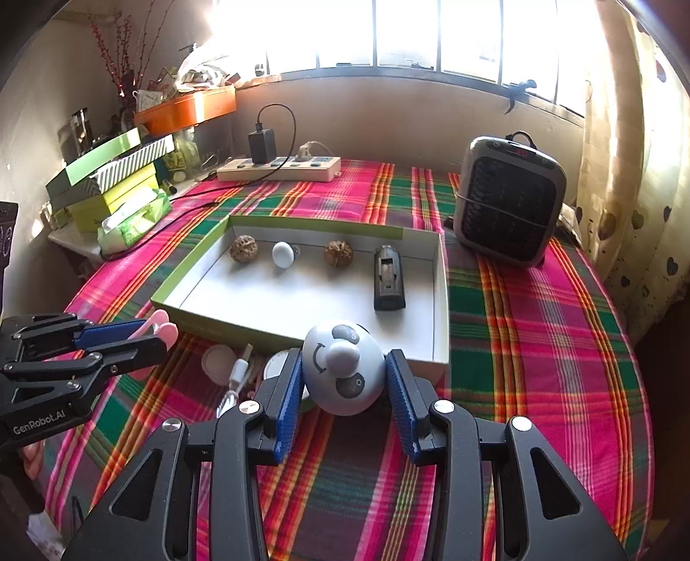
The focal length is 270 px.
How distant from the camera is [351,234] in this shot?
0.269 meters

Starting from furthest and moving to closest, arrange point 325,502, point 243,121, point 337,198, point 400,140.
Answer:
point 243,121 → point 400,140 → point 337,198 → point 325,502

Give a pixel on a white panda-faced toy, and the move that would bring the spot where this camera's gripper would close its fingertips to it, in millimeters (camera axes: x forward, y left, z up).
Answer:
(343, 371), offset (-26, 1, 4)

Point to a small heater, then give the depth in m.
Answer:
(509, 201), 0.218 m

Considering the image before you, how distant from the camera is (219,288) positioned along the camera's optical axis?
0.813ft

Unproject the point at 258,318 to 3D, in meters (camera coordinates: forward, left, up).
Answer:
(0.221, 0.073, -0.025)

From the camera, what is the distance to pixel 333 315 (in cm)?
22.1

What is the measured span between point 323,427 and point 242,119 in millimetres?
729

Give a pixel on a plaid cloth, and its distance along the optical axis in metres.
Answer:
(539, 345), 0.186 metres

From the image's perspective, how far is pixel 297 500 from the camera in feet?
0.391

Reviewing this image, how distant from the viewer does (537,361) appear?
6.92 inches

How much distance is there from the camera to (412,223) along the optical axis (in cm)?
32.3

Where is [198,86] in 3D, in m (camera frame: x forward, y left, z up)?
(0.390, 0.318, 0.447)

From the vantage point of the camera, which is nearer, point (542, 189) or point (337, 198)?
point (542, 189)

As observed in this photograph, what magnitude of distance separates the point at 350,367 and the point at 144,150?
55.8 centimetres

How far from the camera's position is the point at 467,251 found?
11.08 inches

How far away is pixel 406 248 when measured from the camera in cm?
26.4

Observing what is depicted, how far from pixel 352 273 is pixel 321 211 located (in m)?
0.140

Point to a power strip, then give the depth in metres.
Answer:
(283, 173), 0.442 metres

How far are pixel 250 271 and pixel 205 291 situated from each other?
5.2 centimetres

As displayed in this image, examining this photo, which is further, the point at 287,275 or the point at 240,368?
the point at 287,275
